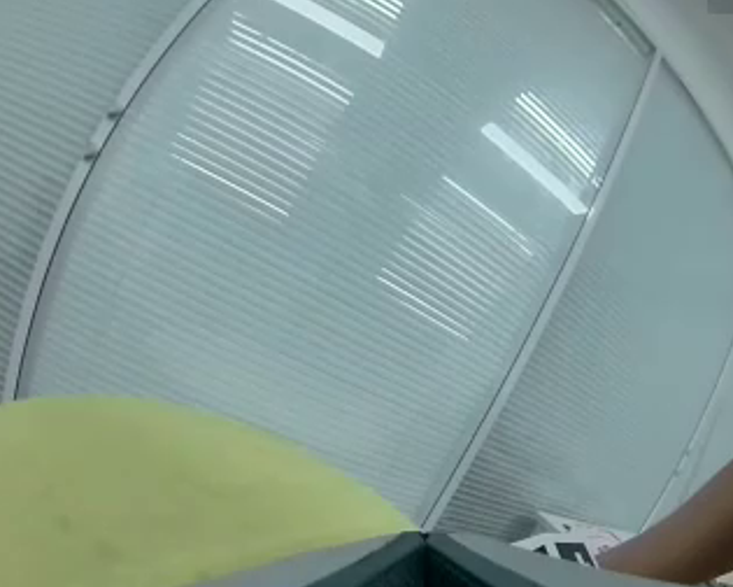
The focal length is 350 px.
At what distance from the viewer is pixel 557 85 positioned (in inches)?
33.27

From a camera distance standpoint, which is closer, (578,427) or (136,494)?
(136,494)

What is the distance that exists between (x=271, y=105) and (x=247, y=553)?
0.794 metres

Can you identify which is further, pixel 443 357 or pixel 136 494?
pixel 443 357

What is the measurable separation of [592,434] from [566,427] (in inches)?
4.85

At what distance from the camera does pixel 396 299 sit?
780 mm

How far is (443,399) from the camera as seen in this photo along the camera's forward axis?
0.805 metres

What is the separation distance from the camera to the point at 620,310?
895 mm

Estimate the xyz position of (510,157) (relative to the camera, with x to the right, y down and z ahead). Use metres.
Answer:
(0.346, -0.349, 0.821)

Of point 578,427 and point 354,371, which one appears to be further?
point 578,427

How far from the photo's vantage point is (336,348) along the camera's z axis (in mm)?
758

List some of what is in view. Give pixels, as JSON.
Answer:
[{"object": "table", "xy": [70, 515]}]

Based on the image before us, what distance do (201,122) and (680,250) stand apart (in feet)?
4.708

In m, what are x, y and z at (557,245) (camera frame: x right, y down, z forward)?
(0.496, -0.141, 0.852)

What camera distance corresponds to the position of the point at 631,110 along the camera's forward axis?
893 millimetres

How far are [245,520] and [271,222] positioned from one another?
0.549 m

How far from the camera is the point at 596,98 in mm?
869

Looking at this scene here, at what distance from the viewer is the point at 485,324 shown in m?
0.820
